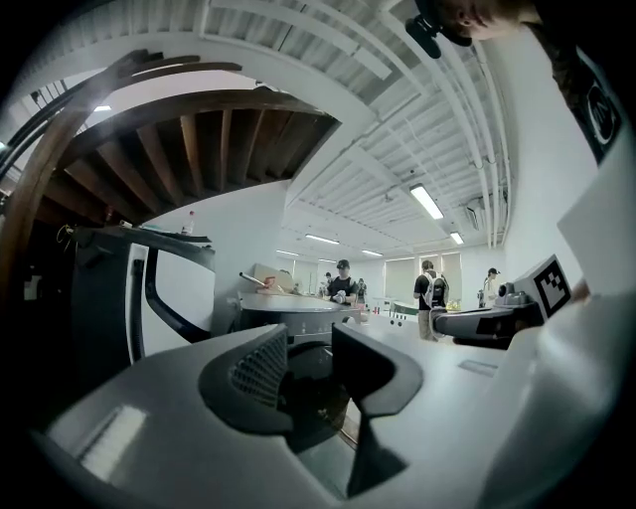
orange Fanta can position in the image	orange Fanta can not visible
